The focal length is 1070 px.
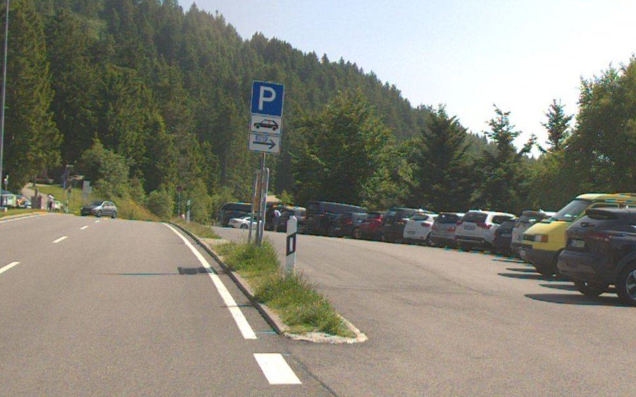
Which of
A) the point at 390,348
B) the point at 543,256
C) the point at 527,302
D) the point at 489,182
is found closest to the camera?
the point at 390,348

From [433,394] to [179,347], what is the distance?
9.88ft

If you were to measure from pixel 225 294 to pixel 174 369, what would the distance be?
21.4 ft

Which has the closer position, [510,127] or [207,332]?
[207,332]

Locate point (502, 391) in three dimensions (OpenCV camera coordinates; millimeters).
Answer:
(1482, 1485, 8532)

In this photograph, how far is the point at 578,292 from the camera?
64.4 ft

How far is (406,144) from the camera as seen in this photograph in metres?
72.5

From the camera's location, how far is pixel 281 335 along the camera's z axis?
11.2 m

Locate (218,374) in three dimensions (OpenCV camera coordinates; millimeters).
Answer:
(-817, 1386, 8956)

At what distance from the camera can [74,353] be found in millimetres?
9740

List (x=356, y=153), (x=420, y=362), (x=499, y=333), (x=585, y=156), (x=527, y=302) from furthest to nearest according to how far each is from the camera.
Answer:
(x=356, y=153), (x=585, y=156), (x=527, y=302), (x=499, y=333), (x=420, y=362)

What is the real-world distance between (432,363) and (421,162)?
2186 inches

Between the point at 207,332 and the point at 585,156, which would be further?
the point at 585,156

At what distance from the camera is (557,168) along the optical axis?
5095cm

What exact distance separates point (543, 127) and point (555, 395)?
55538mm

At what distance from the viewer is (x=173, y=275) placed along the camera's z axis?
62.0 ft

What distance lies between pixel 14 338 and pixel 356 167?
61.7 meters

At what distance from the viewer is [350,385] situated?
332 inches

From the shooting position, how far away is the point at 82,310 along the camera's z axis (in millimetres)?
13164

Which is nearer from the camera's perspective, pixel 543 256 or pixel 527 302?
pixel 527 302

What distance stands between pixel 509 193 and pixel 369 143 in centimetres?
1126

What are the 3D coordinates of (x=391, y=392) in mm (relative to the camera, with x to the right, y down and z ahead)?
(562, 1423, 8210)

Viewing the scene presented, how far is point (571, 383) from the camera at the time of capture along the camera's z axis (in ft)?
29.9
